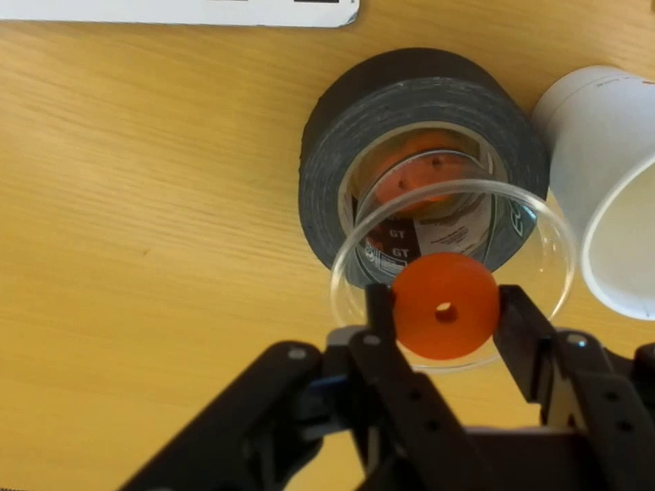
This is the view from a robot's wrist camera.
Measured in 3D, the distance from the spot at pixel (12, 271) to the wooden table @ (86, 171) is 9.3 centimeters.
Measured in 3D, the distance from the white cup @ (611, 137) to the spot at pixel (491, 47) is 8.4 centimeters.
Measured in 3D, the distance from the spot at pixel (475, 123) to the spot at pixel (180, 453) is 17.9 centimeters.
